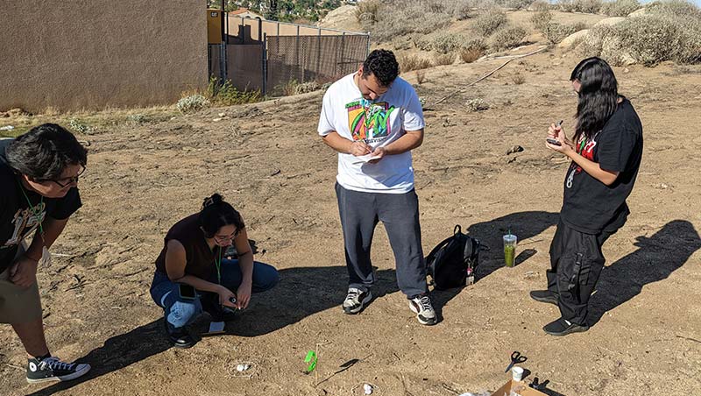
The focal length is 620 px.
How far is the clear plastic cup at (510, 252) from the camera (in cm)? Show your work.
Edge pixels: (509, 233), (509, 267)
True span across the line of sight: about 28.1 cm
Span in pixels = 267 - 233 = 34 px
Depth = focal length * true span / span in pixels = 620 * 28.1 / 34 = 512.4 cm
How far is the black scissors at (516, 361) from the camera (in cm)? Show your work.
Edge pixels: (504, 371), (527, 357)
True span across the line of sight: about 16.4 cm
Span in pixels = sqrt((527 - 504)^2 + (371 - 357)^2) = 27 px
Depth = focal length * true span / span in pixels = 620 * 16.4 / 27 = 376.6 cm
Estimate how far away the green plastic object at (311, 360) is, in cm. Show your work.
Edge pixels: (313, 350), (308, 373)
True span across the line of sight: about 13.8 cm
Span in pixels = sqrt((313 - 308)^2 + (373 - 350)^2) = 24 px
Depth = focal length * true span / span in pixels = 620 * 13.8 / 24 = 356.5 cm
